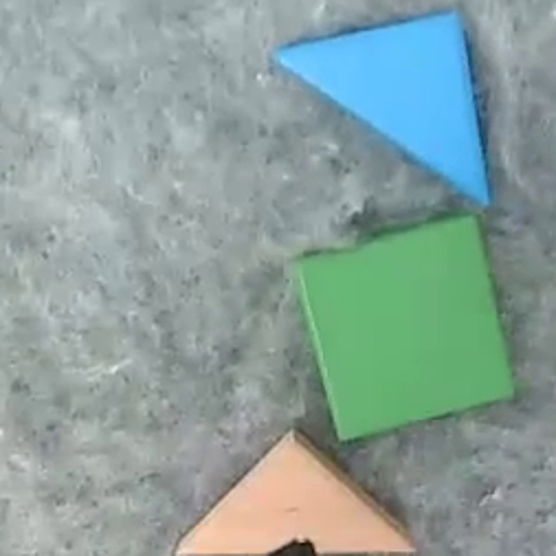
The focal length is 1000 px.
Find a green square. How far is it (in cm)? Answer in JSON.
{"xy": [403, 326], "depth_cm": 19.2}
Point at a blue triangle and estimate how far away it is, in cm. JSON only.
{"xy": [403, 86], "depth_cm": 18.2}
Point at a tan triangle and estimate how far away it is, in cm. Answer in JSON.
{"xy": [299, 508], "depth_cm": 20.3}
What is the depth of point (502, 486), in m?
0.210
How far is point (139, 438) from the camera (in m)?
0.202
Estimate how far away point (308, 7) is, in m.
0.182
